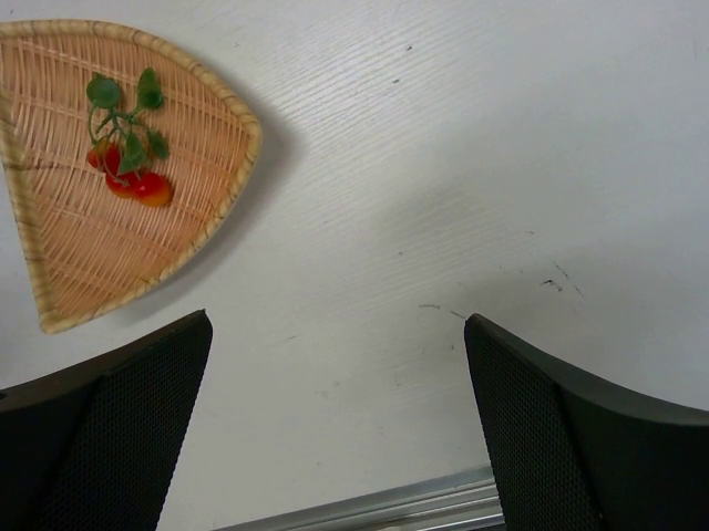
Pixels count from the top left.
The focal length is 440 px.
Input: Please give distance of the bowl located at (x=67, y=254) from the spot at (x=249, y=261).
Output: 0.146 m.
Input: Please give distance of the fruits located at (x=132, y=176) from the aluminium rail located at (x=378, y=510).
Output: 0.341 m.
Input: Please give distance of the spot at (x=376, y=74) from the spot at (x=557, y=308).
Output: 0.204 m.
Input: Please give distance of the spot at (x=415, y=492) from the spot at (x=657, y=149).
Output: 0.312 m.
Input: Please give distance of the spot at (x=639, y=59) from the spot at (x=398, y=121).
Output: 0.149 m.
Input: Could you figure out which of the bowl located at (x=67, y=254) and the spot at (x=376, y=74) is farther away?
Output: The bowl located at (x=67, y=254).
